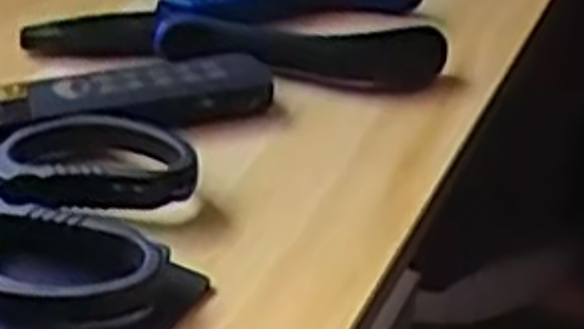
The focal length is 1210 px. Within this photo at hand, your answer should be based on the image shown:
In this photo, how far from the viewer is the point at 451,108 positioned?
0.357 metres

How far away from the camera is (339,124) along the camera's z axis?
0.345m

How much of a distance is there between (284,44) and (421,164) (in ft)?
0.181

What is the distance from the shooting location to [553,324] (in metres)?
1.589

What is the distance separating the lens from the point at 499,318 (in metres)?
1.560

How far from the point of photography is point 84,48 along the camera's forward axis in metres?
0.352

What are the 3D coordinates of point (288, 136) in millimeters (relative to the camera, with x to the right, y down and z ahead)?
(-1, -8, 334)

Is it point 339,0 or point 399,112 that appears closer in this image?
point 399,112

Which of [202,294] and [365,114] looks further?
[365,114]

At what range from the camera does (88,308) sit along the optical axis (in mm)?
262

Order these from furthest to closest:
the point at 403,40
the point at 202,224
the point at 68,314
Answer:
the point at 403,40 > the point at 202,224 > the point at 68,314

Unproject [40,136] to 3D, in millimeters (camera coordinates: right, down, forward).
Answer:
(-64, -7, 309)

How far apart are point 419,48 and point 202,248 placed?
112 millimetres

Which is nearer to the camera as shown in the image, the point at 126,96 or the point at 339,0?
the point at 126,96

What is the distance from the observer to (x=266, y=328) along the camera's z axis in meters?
0.275

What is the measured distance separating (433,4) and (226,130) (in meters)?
0.106

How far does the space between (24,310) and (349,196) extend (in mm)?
98

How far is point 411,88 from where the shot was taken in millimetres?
362

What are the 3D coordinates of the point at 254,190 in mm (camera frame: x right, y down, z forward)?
(-10, 7, 310)

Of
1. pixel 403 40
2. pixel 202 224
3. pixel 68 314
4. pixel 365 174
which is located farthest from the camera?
pixel 403 40

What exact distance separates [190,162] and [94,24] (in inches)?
3.01

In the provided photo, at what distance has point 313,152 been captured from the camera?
0.330m

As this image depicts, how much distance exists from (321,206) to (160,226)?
0.043 m
